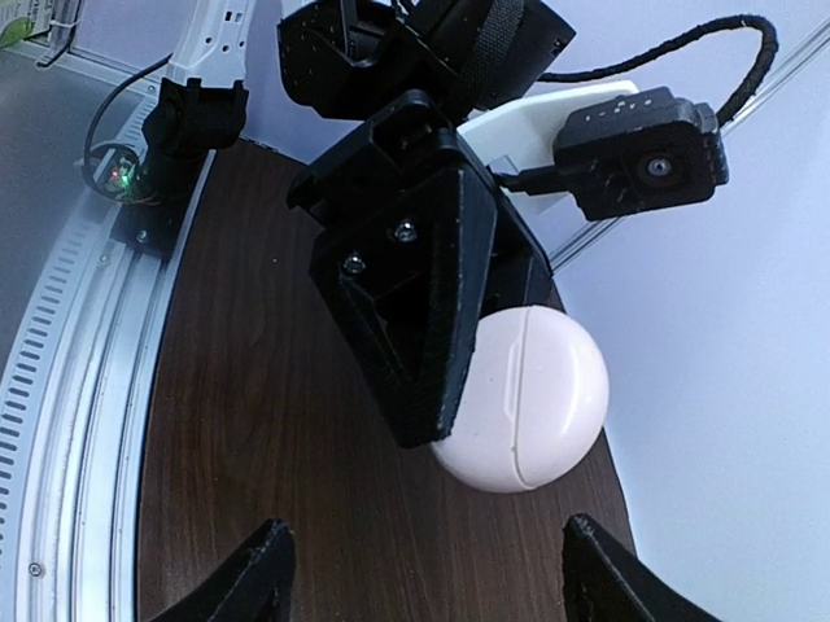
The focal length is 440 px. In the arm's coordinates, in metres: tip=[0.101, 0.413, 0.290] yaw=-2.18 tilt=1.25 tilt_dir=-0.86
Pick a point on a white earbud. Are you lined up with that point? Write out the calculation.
White earbud: pixel (534, 401)
Where the gripper would land if lowered vertically: (209, 588)
Offset right in the image ≈ 0.008 m
Offset up in the image ≈ 0.027 m
Image right, in the arm's axes = (cos(yaw), sin(yaw)) = (cos(-2.18), sin(-2.18)) = (-0.572, -0.820)
Image up, in the arm's axes = (-sin(yaw), cos(yaw)) = (0.820, -0.572)
Move = offset right × image right + offset up × image up = 0.008 × (-0.572, -0.820) + 0.027 × (0.820, -0.572) = (0.018, -0.022) m
Goal = tip + move = (0.101, 0.413) + (0.018, -0.022) = (0.119, 0.391) m
Distance to move = √(0.018² + (-0.022)²) = 0.028 m
Lined up (within 0.02 m)? 0.028 ≥ 0.02, so no
